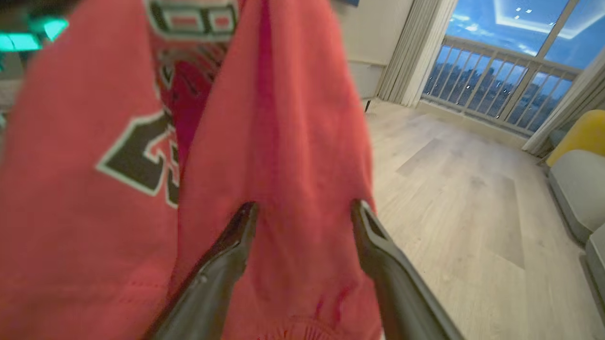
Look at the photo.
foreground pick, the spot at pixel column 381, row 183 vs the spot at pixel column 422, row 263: the spot at pixel column 422, row 263
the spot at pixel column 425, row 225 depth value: 1.14 m
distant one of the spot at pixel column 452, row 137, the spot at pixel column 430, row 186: the spot at pixel column 452, row 137
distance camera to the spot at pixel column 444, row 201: 1.37 m
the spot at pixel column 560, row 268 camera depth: 1.07 m
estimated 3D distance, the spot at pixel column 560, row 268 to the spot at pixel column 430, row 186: 0.69 m
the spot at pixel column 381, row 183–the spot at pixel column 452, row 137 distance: 1.83 m
